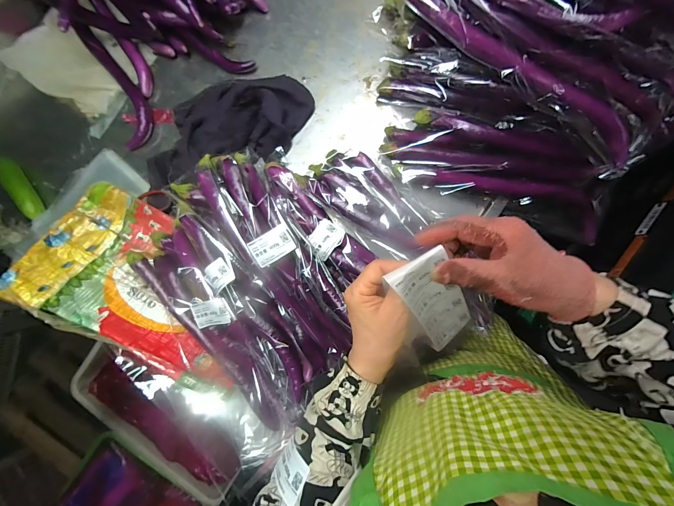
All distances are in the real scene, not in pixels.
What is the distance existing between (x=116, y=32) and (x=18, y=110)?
9.59 inches

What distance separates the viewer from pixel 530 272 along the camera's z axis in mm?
235

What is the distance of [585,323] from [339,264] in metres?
0.285

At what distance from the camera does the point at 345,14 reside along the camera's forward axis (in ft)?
1.681

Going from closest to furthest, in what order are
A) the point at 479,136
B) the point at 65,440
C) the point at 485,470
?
the point at 485,470 < the point at 479,136 < the point at 65,440

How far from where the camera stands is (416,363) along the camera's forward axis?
37.9 centimetres

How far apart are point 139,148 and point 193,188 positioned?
22.0cm

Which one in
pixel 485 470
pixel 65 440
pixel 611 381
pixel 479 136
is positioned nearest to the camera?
pixel 485 470

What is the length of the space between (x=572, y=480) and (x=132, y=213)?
618 millimetres

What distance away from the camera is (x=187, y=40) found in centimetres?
51.1

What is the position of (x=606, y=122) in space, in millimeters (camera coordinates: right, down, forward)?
(339, -164, 360)

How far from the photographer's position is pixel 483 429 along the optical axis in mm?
228

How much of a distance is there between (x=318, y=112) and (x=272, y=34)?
0.175 meters

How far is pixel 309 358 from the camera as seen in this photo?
41.3 centimetres

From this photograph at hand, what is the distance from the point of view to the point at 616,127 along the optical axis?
0.356 metres

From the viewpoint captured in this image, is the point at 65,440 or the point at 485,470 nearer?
the point at 485,470

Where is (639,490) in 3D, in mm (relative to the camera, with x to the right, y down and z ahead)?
(169, 132, 160)

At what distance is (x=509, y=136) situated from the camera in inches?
17.09

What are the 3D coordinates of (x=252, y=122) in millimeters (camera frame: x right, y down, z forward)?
(-145, -223, 492)

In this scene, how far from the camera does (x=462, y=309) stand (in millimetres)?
356

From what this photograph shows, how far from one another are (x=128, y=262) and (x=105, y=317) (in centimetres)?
9.0

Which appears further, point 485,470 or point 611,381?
point 611,381

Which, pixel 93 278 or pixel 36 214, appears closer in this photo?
pixel 93 278
